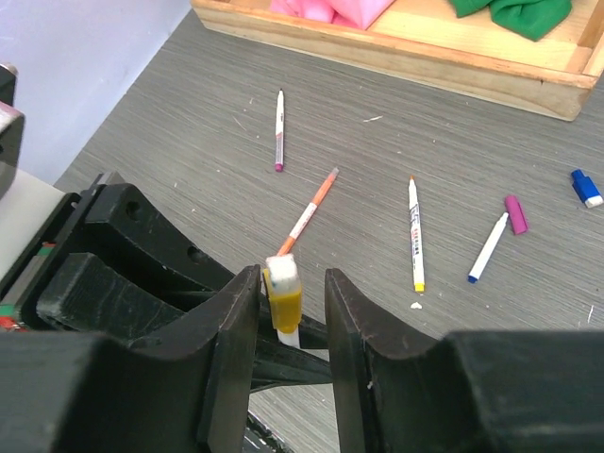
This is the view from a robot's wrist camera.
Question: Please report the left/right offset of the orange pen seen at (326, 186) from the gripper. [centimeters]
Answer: Close to 3.8 cm to the right.

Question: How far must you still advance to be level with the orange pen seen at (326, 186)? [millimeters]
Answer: Approx. 253 mm.

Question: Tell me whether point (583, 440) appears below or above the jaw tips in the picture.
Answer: In the picture, point (583, 440) is below the jaw tips.

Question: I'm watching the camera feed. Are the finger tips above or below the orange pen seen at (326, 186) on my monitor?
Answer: The finger tips appear below the orange pen seen at (326, 186) in the photo.

